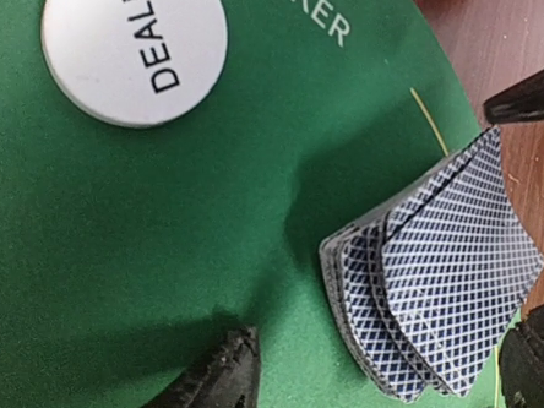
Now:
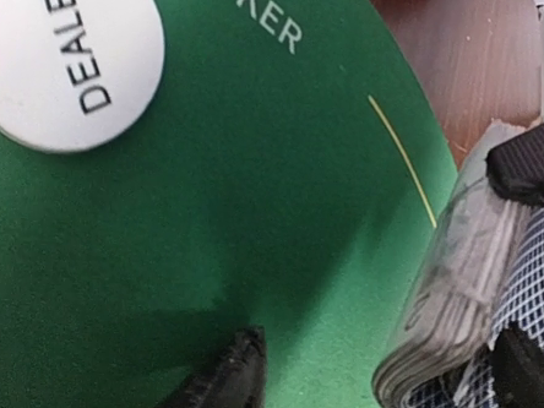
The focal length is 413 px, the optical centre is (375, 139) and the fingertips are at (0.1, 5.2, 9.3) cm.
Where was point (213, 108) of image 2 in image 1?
[269, 93]
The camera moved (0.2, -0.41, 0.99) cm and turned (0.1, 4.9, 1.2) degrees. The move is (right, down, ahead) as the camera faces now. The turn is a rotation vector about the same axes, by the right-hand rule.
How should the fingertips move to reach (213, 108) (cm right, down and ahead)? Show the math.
In image 1: (269, 93)
Lens distortion: too large to triangulate
Depth ≈ 10.0 cm
Right of the camera ≈ -4.2 cm
Down from the camera ≈ -0.8 cm
Offset = (right, down, depth) - fingertips = (-4.2, -0.8, 10.0) - (0.1, 5.2, 9.3) = (-4.3, -6.0, 0.7) cm
Between the fingers? no
